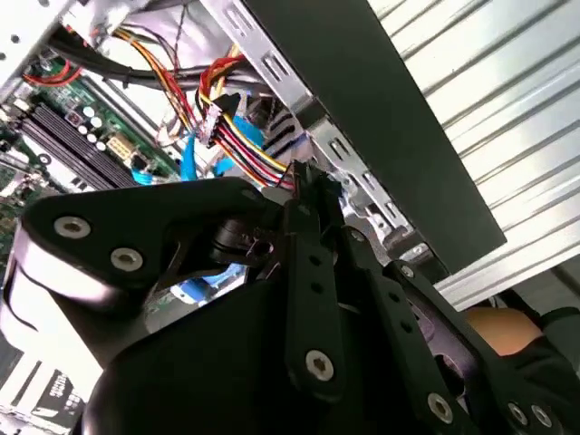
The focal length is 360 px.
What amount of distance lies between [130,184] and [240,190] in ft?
0.866

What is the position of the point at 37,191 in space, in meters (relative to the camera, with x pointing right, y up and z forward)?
(-0.238, 0.023, 0.337)

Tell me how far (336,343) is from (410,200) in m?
0.133

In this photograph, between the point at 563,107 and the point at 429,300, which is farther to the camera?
the point at 563,107

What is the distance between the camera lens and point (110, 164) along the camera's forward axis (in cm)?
32.3

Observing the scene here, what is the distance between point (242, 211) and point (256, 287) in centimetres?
2.8

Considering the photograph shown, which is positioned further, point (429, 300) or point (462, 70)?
point (462, 70)

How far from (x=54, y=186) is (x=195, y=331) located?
0.340 m

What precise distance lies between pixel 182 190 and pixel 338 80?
0.305 ft

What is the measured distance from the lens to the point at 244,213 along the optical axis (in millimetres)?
105

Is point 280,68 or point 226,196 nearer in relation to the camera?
point 226,196

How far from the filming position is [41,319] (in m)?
0.069

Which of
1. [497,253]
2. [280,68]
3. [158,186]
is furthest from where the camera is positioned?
[497,253]

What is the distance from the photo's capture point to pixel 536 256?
43.3cm

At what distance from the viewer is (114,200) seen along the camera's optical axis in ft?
0.263

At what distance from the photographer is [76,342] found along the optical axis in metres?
0.064

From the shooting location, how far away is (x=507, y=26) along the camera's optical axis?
29.8 cm

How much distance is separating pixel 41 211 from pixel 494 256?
473 millimetres

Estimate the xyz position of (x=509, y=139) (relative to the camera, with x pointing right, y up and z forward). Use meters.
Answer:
(0.219, 0.076, 0.353)

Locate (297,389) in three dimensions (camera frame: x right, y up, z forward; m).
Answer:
(0.001, -0.029, 0.059)

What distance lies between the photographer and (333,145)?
0.171m

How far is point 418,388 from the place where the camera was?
0.069 meters

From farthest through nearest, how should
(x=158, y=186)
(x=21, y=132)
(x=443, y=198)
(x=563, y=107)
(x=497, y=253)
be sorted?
(x=497, y=253) → (x=563, y=107) → (x=21, y=132) → (x=443, y=198) → (x=158, y=186)
